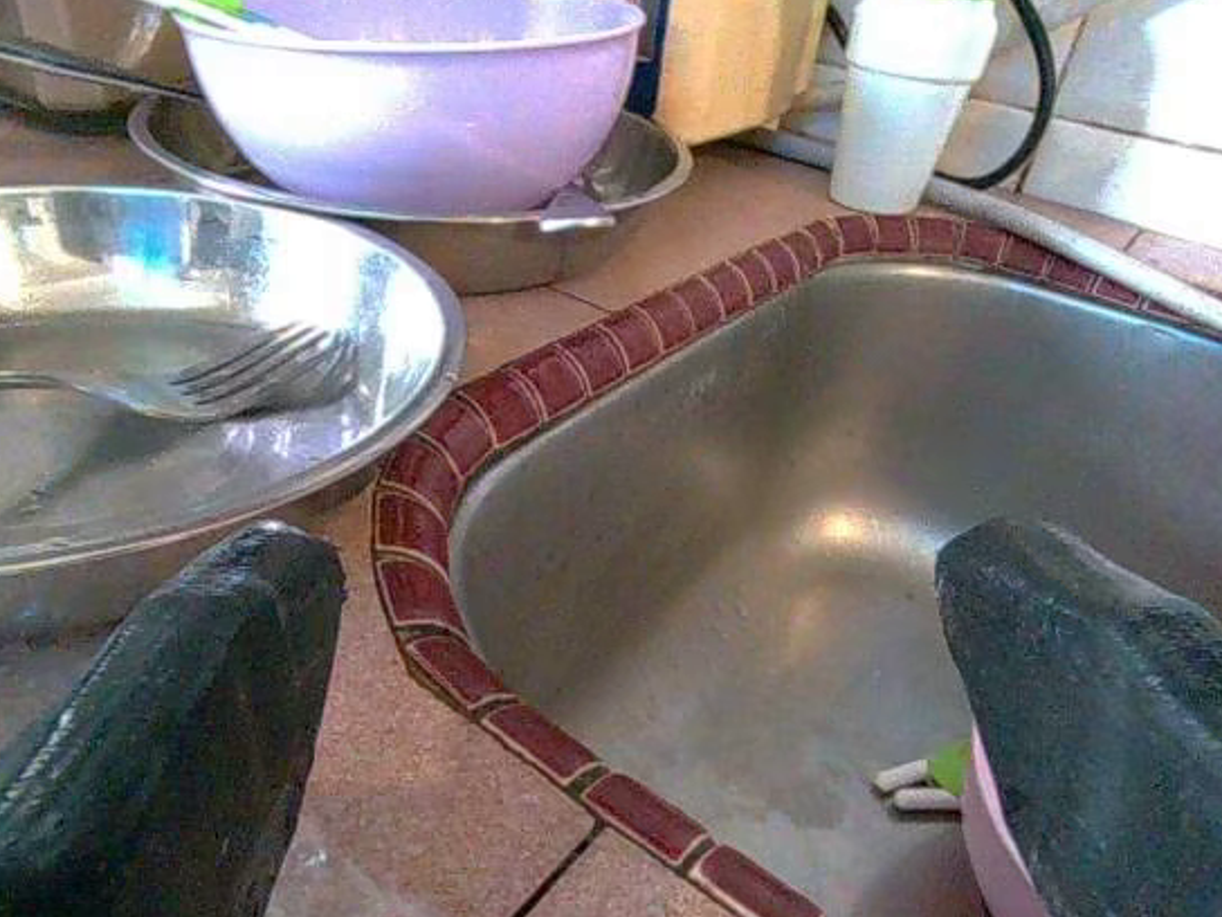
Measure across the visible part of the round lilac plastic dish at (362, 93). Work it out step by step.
Physical span ≈ 12.1 cm
Edge pixels: (202, 88), (620, 103)
Span in pixels = √((620 − 202)² + (103 − 88)²) = 418 px
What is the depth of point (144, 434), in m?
0.198
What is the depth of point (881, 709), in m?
0.352
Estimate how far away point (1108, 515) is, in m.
0.361
